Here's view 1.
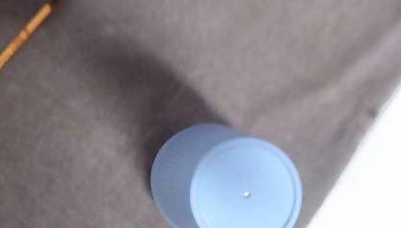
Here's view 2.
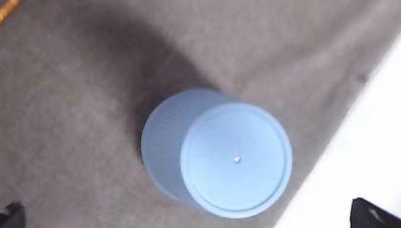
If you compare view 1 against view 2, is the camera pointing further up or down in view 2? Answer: Down
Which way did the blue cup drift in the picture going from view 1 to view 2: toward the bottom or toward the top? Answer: Toward the top
